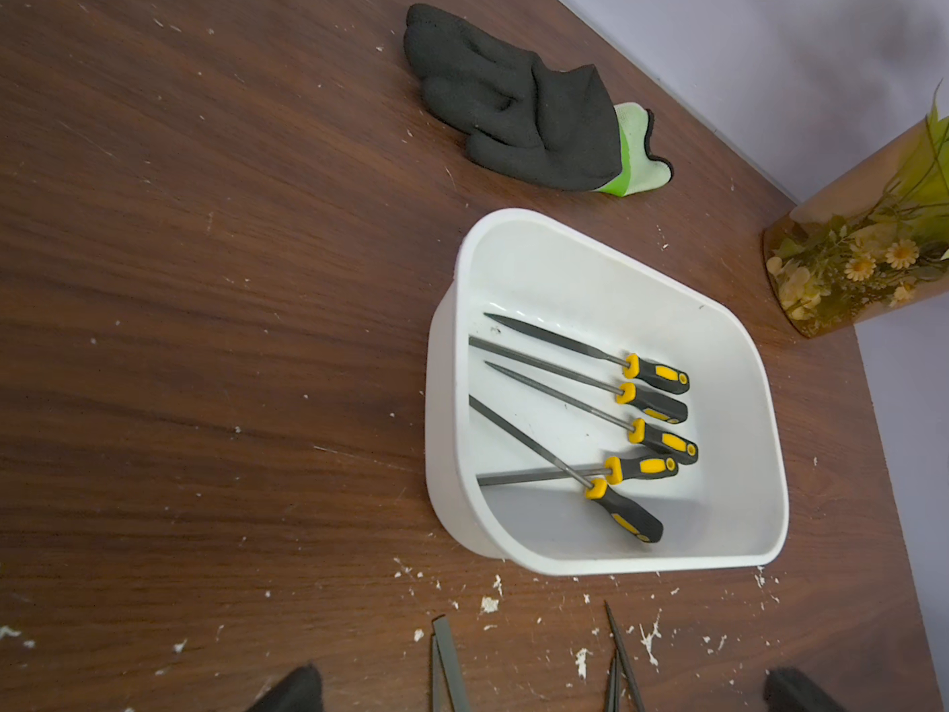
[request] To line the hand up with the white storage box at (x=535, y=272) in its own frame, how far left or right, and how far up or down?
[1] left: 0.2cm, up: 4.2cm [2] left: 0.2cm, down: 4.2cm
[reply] 1
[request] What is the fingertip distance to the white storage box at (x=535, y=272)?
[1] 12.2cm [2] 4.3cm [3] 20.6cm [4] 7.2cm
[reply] 3
